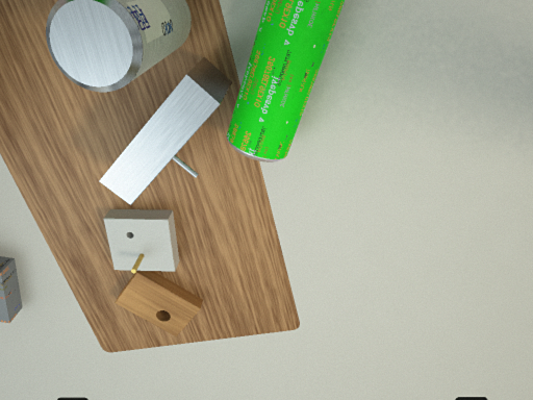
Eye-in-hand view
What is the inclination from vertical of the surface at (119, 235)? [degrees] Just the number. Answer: 90
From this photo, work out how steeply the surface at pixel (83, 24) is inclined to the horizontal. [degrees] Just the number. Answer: 0
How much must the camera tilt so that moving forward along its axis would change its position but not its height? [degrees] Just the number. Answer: 62
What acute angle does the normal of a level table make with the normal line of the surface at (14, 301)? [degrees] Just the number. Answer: 90
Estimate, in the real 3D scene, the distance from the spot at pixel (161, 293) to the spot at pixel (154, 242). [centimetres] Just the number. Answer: 7
